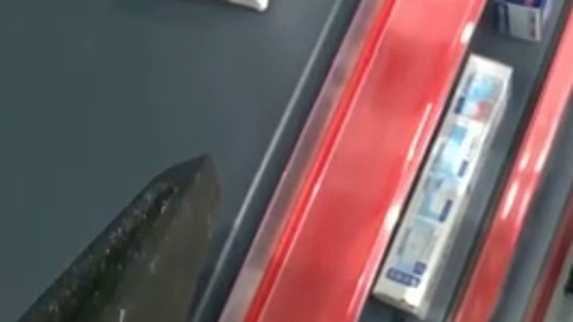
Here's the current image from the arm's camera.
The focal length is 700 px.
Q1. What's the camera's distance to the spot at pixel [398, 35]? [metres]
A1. Roughly 0.216 m

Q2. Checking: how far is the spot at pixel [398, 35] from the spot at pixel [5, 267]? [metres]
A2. Roughly 0.132 m

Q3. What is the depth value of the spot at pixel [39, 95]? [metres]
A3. Roughly 0.237 m

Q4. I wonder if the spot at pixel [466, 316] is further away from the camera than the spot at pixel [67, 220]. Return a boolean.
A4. True

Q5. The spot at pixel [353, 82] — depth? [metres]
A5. Roughly 0.206 m

